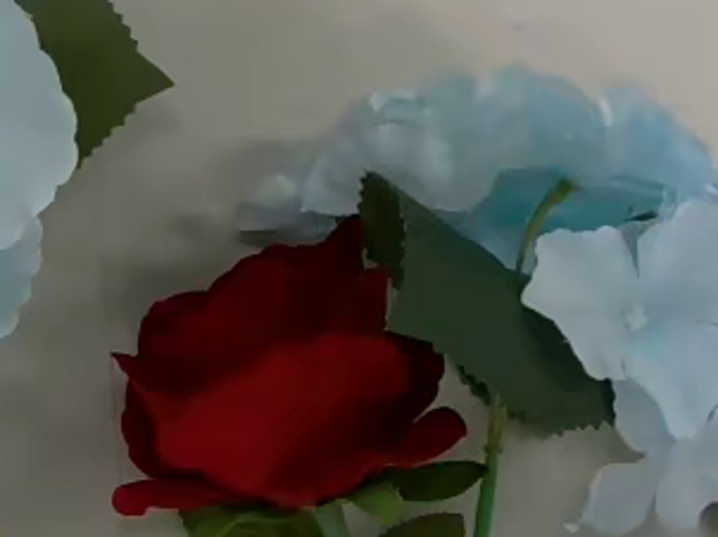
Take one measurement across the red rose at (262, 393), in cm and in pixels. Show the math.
Real size ≈ 5.9 cm
Endpoints: (219, 279), (306, 508)
Size in the image = √((306 − 219)² + (508 − 279)²) = 245 px
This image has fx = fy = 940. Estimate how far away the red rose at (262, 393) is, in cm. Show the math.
Depth = focal length × real size / size in the image = 940 × 5.9 / 245 = 22.6 cm
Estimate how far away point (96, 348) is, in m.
0.260
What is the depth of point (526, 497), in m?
0.325
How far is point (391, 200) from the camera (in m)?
0.206
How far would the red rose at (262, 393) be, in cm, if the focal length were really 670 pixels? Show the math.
Depth = focal length × real size / size in the image = 670 × 5.9 / 245 = 16.1 cm
